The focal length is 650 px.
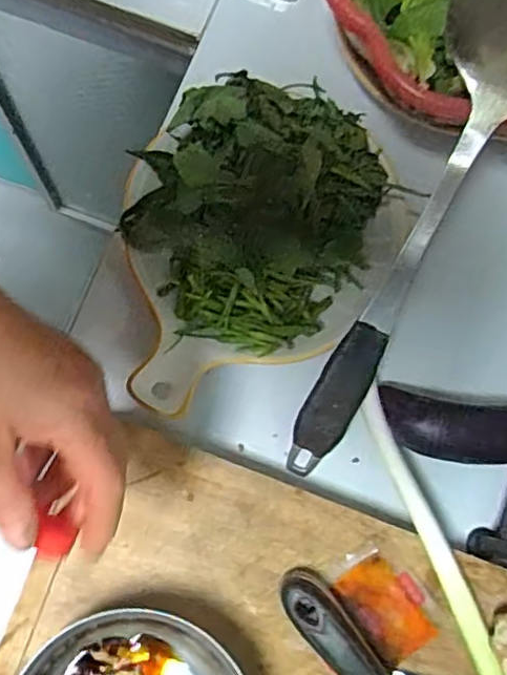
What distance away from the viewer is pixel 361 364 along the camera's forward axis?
43.6 centimetres

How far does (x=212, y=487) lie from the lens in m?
0.413

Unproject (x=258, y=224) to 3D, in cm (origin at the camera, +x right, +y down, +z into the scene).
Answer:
(0.2, -7.2, 41.6)

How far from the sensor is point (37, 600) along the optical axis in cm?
39.1

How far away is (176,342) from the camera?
17.23 inches

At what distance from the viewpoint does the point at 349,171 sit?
44.1 cm

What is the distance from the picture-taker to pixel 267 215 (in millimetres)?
413

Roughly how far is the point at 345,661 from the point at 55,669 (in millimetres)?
168

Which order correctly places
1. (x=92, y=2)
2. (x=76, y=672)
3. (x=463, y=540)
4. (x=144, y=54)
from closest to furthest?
(x=76, y=672)
(x=463, y=540)
(x=92, y=2)
(x=144, y=54)

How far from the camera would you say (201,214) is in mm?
428

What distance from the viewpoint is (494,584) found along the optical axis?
1.369ft

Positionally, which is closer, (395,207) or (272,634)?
(272,634)

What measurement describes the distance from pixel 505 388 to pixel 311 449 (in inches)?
6.09

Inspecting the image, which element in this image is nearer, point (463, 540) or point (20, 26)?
point (463, 540)

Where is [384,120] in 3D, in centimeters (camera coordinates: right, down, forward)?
(10.0, -16.7, 51.3)

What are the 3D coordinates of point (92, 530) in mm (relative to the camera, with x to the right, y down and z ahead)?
(-72, 87, 286)

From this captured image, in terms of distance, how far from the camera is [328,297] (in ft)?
1.514

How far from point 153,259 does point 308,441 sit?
0.161m

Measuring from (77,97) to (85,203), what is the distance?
0.368m

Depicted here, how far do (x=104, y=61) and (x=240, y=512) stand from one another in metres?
0.449

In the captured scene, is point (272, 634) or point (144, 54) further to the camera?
point (144, 54)

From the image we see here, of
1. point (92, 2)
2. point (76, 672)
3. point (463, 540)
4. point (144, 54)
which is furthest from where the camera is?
point (144, 54)
